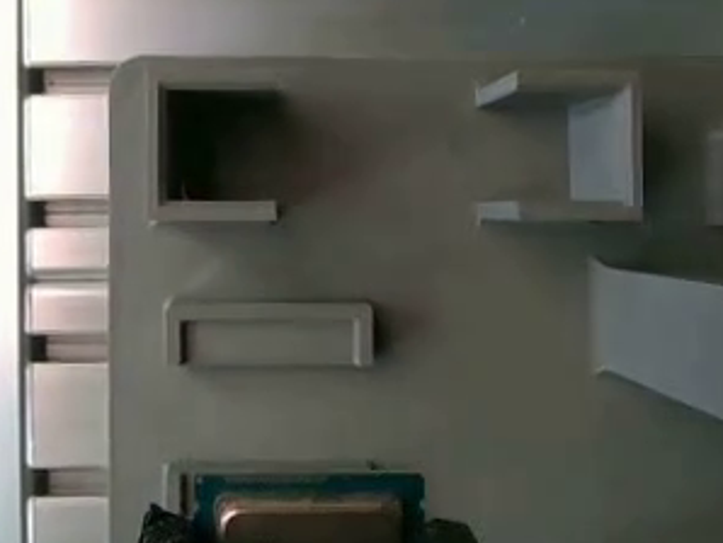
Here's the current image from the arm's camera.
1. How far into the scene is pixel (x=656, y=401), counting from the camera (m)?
approx. 0.299 meters
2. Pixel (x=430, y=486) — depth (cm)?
approx. 29.2 centimeters
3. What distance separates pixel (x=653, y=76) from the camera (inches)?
approx. 11.6 inches
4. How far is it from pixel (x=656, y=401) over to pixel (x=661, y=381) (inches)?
approx. 1.8 inches
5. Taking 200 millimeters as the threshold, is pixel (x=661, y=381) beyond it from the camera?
yes
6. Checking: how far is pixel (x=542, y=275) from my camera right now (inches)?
approx. 11.5 inches
